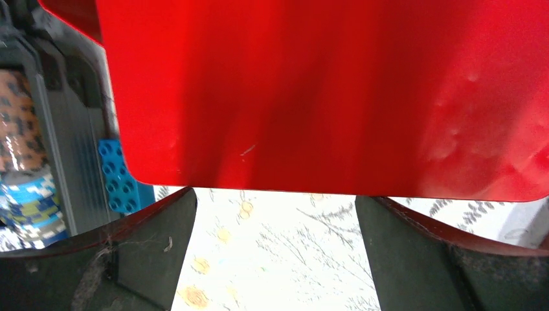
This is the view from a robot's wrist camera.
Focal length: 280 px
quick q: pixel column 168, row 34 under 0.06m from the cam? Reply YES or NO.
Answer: NO
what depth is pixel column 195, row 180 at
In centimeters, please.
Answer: 13.3cm or so.
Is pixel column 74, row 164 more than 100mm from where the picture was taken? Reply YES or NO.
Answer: YES
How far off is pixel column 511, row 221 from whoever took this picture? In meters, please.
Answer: Estimated at 0.176m.
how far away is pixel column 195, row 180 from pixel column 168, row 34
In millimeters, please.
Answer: About 64mm.
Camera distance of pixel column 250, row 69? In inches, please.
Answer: Approximately 4.2in.
